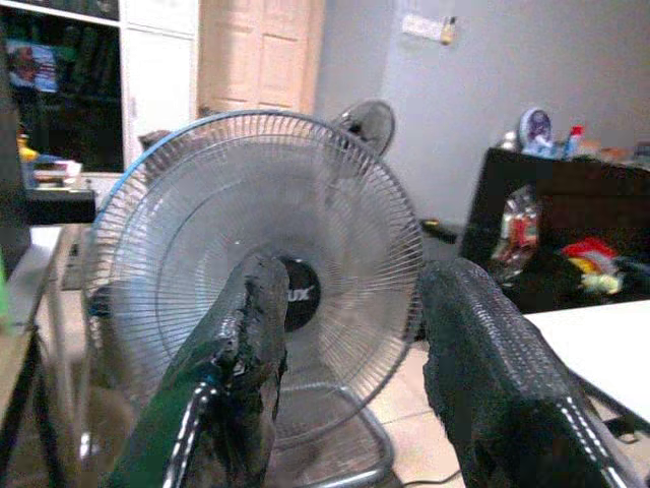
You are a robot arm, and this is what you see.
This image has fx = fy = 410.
<question>Check if the point at [372, 155] is closer to camera than the point at [244, 398].</question>
<answer>no</answer>
<question>Could you estimate how far the point at [112, 329] is from the camera? [cm]</question>
<answer>40.2 centimetres</answer>
<question>From the viewpoint of this shot, is the point at [192, 156] under 28 centimetres away?</question>
<answer>no</answer>
